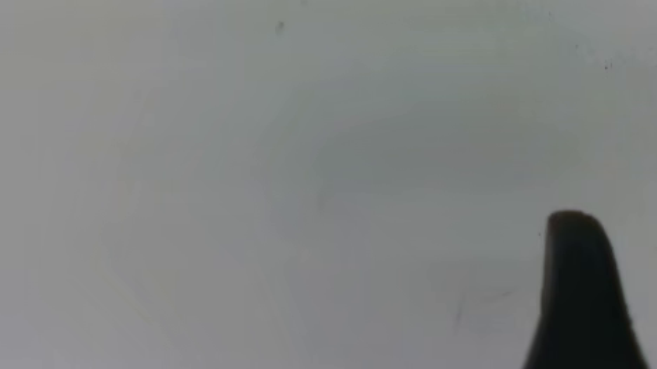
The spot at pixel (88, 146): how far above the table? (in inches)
0 inches
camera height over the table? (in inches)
17 inches
